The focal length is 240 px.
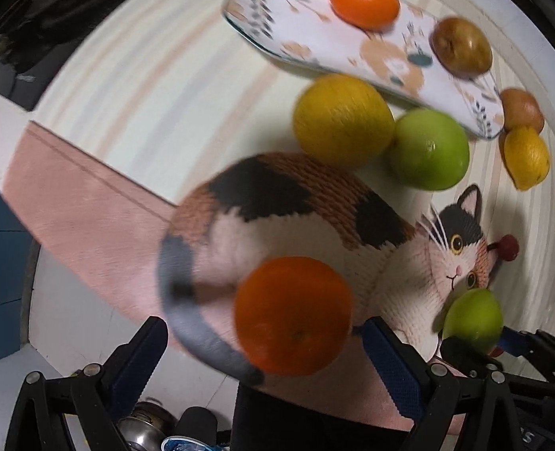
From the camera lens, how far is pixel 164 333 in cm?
9.5

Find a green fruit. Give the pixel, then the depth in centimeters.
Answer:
(429, 149), 11.1 centimeters

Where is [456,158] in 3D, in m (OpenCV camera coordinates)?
(0.104, -0.041, 0.110)

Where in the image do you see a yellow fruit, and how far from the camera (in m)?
[343, 120], 0.106 m

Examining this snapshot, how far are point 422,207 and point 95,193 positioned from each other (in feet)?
0.787

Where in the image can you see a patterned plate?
(301, 29)

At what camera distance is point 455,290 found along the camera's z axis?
0.158 m

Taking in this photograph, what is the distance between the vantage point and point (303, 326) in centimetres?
9.8

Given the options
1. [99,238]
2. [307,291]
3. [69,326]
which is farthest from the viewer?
[69,326]

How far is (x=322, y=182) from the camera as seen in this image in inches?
6.01

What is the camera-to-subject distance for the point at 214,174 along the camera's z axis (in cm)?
14.8

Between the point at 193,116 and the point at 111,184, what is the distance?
0.245 feet

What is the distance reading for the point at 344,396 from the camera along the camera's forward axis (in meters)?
0.147

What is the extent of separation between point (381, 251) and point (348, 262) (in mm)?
26

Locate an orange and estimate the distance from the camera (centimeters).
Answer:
[293,315], 9.9 centimeters

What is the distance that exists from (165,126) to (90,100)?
0.091 metres

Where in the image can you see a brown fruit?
[521,109]

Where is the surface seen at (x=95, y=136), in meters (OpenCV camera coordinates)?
(-0.139, -0.073, 0.142)

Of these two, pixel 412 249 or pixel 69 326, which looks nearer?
pixel 412 249

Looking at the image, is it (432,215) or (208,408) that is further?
(208,408)

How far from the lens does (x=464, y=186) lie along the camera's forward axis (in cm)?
16.4

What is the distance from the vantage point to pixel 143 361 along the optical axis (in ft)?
0.237
